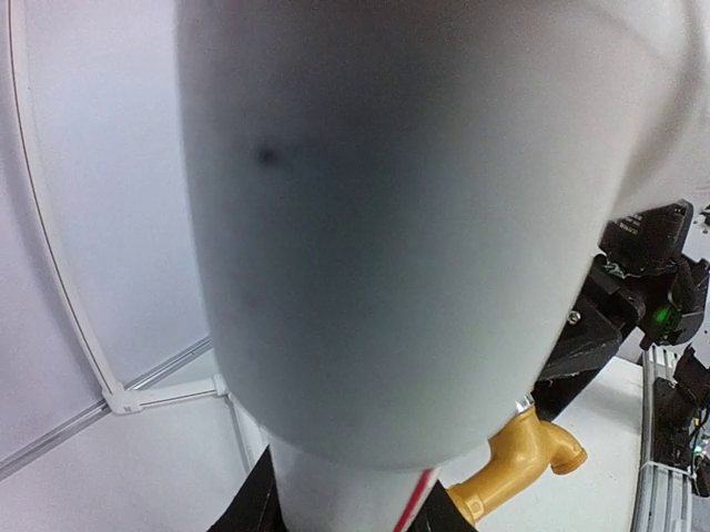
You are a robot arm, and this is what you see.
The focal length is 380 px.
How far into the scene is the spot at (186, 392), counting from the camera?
515 mm

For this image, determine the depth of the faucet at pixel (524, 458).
142 mm

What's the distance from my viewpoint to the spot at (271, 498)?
65 mm

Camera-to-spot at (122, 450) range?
410 mm

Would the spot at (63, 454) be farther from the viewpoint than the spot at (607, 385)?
No

